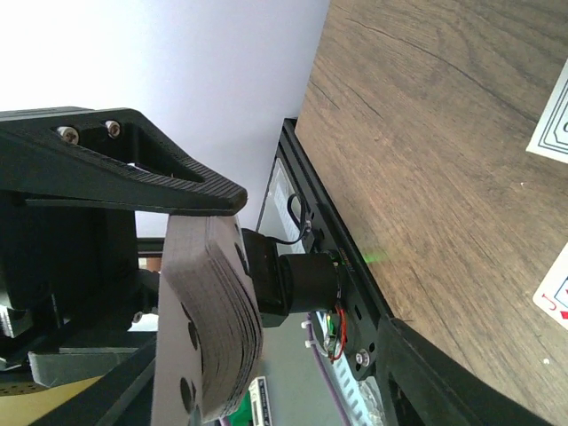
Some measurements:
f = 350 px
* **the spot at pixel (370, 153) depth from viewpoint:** 13.2 inches
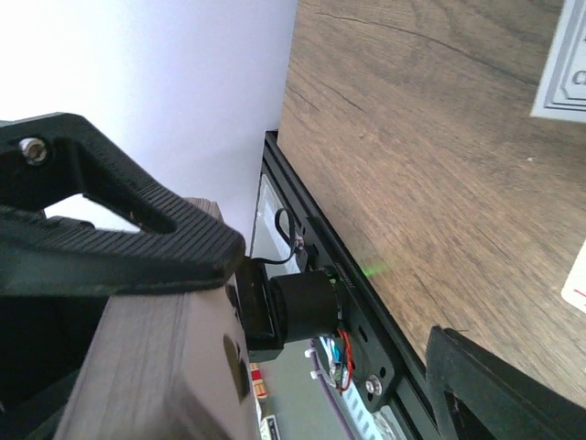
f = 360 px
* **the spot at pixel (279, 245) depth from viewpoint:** 20.6 inches
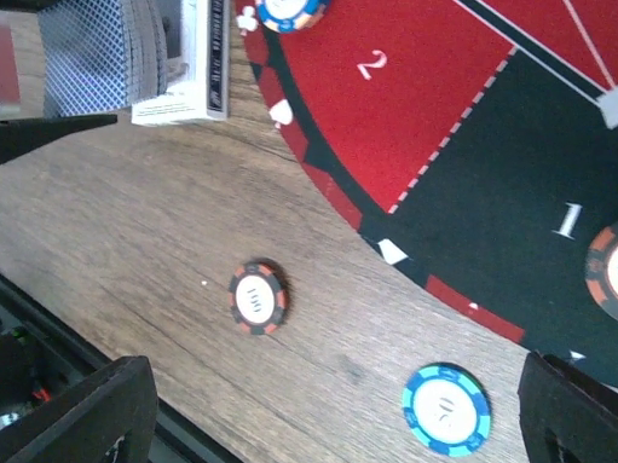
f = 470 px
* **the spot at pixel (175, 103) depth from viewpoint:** 10.7 inches
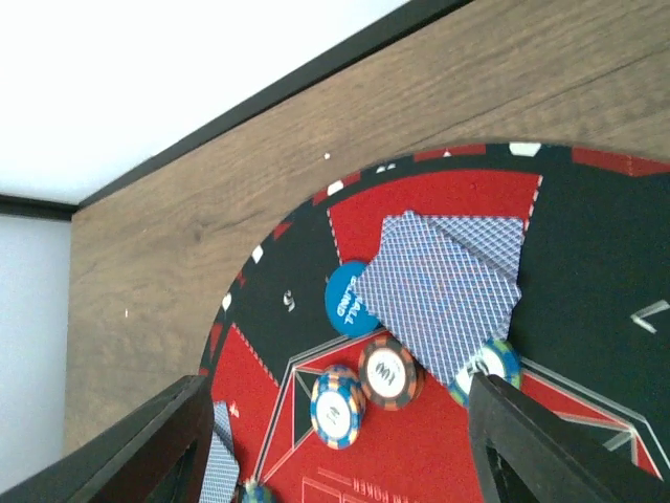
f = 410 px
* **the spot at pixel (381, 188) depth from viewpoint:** 10.4 inches
